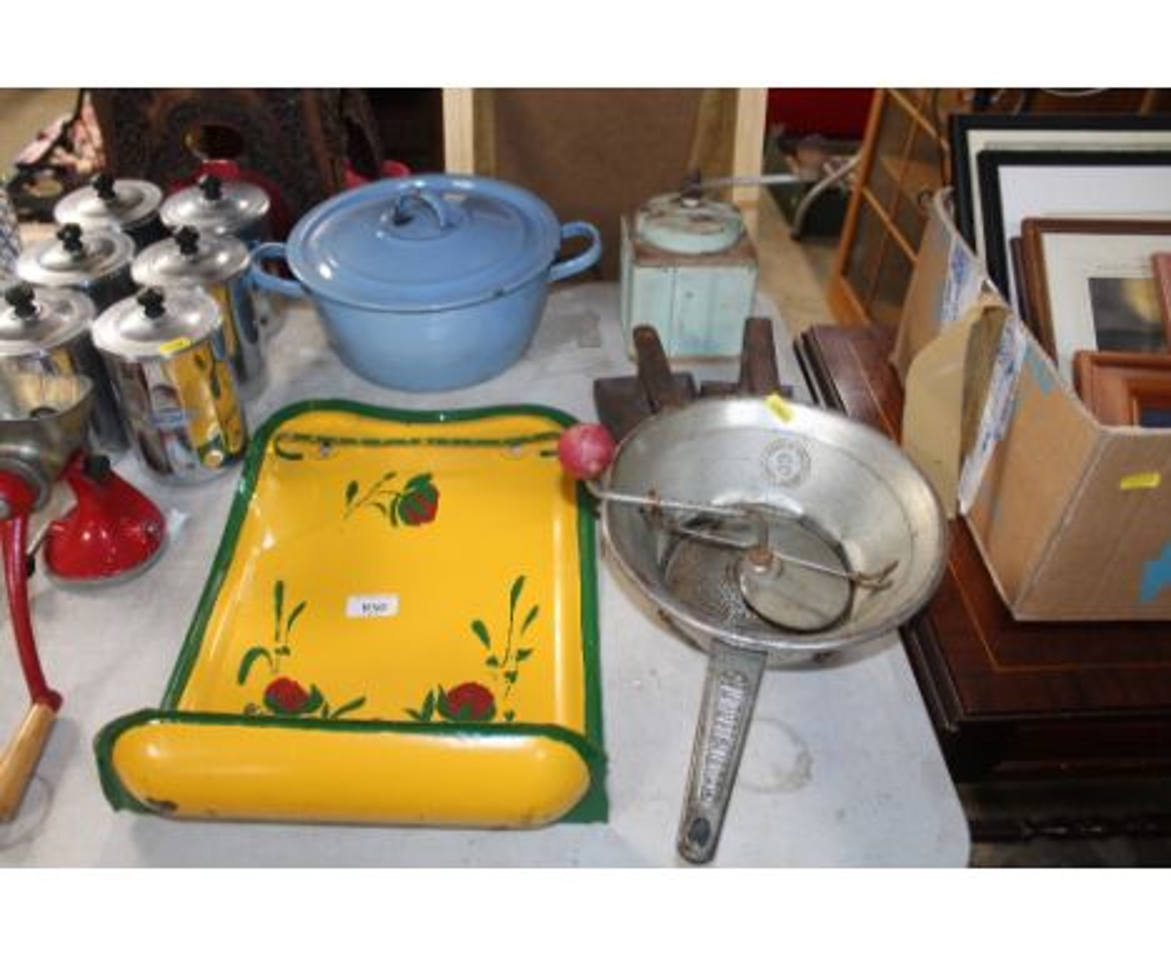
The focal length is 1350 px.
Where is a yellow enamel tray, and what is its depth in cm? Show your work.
Position in the image: (386, 631)
Edges: (141, 812), (576, 491)
Size in pixels = sqrt((576 - 141)**2 + (812 - 491)**2) = 541 px
Physical size ~ 43.7 cm
Distance = focal length * physical size / size in pixels = 1350 * 43.7 / 541 = 109.0 cm
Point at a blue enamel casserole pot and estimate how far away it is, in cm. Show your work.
Position in the image: (429, 276)
Edges: (256, 284), (596, 261)
Size in pixels = sqrt((596 - 256)**2 + (284 - 261)**2) = 341 px
Physical size ~ 32.0 cm
Distance = focal length * physical size / size in pixels = 1350 * 32.0 / 341 = 126.7 cm
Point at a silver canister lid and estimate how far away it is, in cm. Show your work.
Position in the image: (158, 324)
Edges: (93, 336), (218, 311)
Size in pixels = sqrt((218 - 93)**2 + (336 - 311)**2) = 127 px
Physical size ~ 10.7 cm
Distance = focal length * physical size / size in pixels = 1350 * 10.7 / 127 = 113.7 cm
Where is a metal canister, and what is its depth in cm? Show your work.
Position in the image: (173, 381)
Edges: (143, 291), (203, 479)
Size in pixels = sqrt((203 - 143)**2 + (479 - 291)**2) = 197 px
Physical size ~ 16.8 cm
Distance = focal length * physical size / size in pixels = 1350 * 16.8 / 197 = 115.1 cm
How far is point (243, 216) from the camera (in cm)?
132.1
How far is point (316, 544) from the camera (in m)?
1.166
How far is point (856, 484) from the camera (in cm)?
111.5
